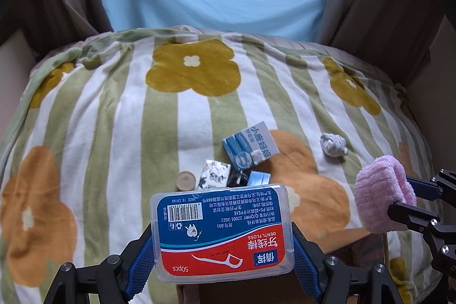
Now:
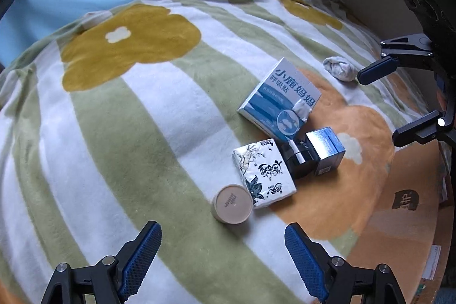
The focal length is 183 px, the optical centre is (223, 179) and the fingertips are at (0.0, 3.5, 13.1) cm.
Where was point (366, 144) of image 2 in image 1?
[308, 205]
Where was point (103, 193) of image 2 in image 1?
[136, 145]
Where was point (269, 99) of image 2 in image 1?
[238, 142]
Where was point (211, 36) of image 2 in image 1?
[244, 89]
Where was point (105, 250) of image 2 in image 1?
[121, 168]
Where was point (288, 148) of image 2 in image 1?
[235, 173]
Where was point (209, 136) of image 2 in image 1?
[200, 148]
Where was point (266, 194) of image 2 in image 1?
[205, 187]
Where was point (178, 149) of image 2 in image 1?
[181, 146]
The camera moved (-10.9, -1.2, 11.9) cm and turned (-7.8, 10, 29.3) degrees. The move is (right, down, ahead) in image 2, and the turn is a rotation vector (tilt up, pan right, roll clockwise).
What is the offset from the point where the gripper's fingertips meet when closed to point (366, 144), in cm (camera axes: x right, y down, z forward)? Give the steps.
Match in image 1: (308, 205)
Lens distortion: too large to triangulate
Depth ≈ 19.1 cm
Right of the camera ≈ 19.9 cm
Down from the camera ≈ -4.8 cm
Offset = (right, down, depth) - fingertips = (19.9, -4.8, 19.1) - (0.0, 3.5, 13.1) = (19.9, -8.3, 6.0) cm
Would the fingertips close on that exact spot? no
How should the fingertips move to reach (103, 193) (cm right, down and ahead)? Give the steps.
Match in image 1: (136, 145)
Lens distortion: significant, but it mostly cancels in the depth
Corrected for the turn = (136, 145) rotated by (7.8, -10, -29.3) degrees = (79, 177)
Shift in x = 79 - 103 = -24 px
Pixels from centre = 79 - 223 = -144 px
Depth = (focal length * move right - pixels from centre * move ahead) / shift = (183 * (-10.9) - (-144) * 11.9) / (-24) = (-1994.7 - (-1713.6)) / (-24) = -281.1 / (-24) = 11.7 cm
Right of the camera ≈ -9.2 cm
Down from the camera ≈ 1.1 cm
Offset = (right, down, depth) - fingertips = (-9.2, 1.1, 11.7) - (0.0, 3.5, 13.1) = (-9.2, -2.4, -1.4) cm
Would the fingertips close on that exact spot? no
